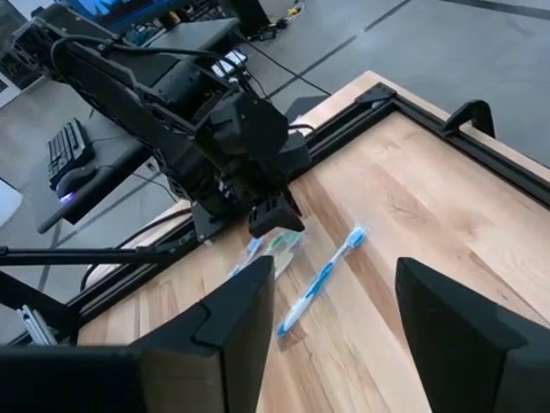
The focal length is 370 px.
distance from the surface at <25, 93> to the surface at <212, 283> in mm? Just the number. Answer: 6035
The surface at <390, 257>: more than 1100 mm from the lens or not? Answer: No.
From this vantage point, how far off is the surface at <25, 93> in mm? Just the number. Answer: 5354
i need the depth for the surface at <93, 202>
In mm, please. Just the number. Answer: 1015
